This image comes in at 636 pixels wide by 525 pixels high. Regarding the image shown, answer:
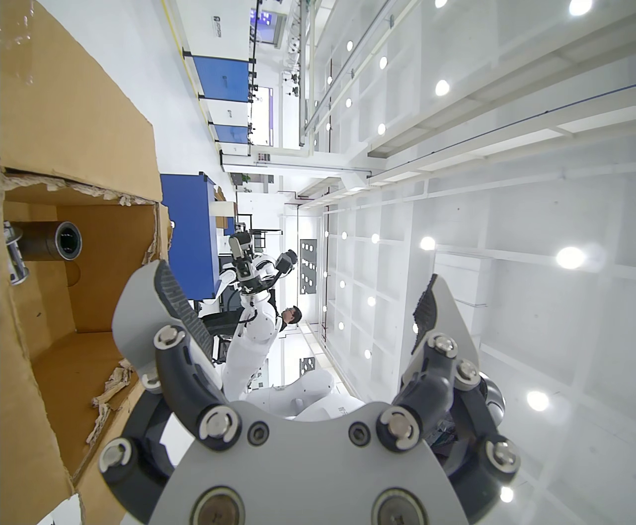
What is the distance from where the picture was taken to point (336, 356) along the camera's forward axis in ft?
35.249

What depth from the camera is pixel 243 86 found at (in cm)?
396.8

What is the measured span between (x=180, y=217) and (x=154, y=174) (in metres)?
0.854

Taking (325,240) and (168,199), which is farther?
(325,240)

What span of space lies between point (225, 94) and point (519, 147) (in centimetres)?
582.7

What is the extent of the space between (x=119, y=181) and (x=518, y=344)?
7112mm

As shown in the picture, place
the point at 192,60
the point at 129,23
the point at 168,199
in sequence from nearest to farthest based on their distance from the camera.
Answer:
the point at 168,199, the point at 129,23, the point at 192,60

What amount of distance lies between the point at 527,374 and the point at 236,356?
266.11 inches

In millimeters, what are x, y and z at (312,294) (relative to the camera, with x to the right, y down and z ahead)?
(127, 1095, 10304)

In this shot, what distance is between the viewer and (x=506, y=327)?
17.626 feet

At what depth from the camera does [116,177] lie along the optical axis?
0.825 feet

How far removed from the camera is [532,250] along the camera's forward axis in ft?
15.667

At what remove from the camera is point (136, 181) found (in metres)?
0.305

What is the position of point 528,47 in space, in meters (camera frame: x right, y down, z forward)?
(3.778, -3.808, 3.573)

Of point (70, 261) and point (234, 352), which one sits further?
point (234, 352)

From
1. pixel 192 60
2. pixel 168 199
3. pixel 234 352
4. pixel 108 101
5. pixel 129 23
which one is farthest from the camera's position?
pixel 192 60

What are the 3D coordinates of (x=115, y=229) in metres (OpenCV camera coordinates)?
(-0.320, -0.065, 0.379)

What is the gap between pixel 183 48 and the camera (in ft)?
10.257

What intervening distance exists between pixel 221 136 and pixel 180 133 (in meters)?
2.629

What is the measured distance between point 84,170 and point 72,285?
28.3cm

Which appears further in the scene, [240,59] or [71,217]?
[240,59]

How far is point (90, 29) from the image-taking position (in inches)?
50.80

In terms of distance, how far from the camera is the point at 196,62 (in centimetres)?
334.6
